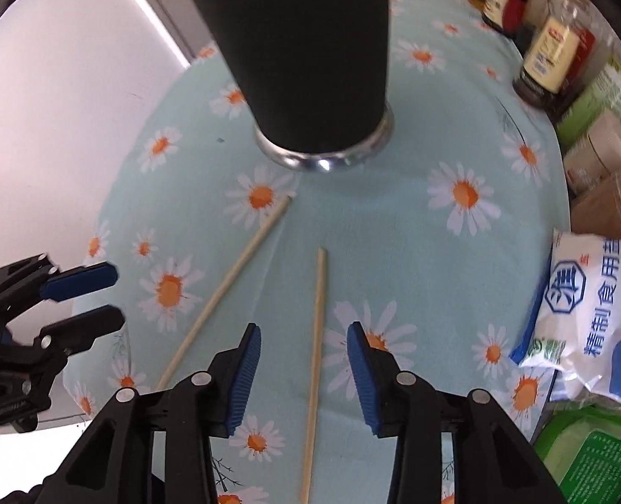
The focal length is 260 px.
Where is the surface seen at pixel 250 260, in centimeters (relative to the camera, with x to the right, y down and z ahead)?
(-4.2, 0.6, 18.0)

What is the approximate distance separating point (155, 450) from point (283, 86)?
0.295 m

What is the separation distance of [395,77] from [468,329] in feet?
0.767

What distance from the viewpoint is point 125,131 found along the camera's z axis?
1.061m

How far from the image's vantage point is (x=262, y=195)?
7.55 inches

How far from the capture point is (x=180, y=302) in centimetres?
18.1

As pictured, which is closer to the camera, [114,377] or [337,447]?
[337,447]

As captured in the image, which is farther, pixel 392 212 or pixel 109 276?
pixel 392 212

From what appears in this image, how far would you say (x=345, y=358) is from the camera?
153 mm

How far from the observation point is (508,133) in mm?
174

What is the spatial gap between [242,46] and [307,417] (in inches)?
8.60

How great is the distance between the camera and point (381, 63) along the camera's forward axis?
12.1 cm

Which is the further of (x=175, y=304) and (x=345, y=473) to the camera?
(x=175, y=304)

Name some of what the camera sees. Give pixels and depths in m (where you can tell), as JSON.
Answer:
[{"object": "green packet", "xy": [594, 460]}, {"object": "tall black utensil holder", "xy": [305, 61], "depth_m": 0.103}]

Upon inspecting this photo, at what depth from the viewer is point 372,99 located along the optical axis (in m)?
0.145

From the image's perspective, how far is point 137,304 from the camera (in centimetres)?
18.7

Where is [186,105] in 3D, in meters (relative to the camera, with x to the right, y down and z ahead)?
(-0.140, -0.171, 0.242)

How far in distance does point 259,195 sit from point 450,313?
6.25 inches
